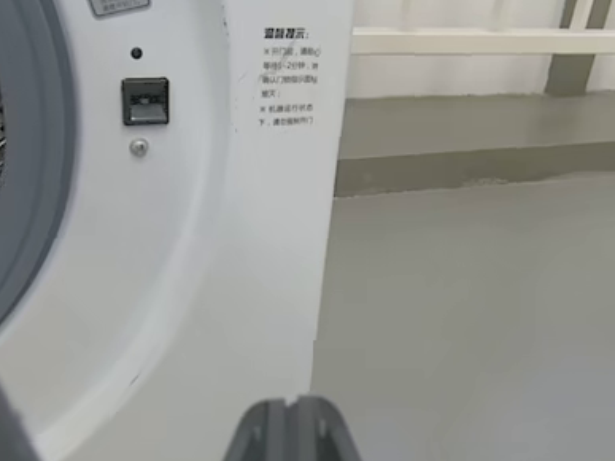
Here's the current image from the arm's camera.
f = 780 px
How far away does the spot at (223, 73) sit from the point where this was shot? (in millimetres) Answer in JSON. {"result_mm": 360}
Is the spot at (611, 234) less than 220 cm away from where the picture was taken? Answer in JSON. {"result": true}
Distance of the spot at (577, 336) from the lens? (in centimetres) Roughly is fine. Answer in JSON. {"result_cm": 104}
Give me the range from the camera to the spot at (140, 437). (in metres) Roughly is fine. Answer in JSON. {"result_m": 0.45}
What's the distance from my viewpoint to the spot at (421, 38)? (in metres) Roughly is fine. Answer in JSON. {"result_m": 1.37}
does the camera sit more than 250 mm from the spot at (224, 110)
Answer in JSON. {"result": true}
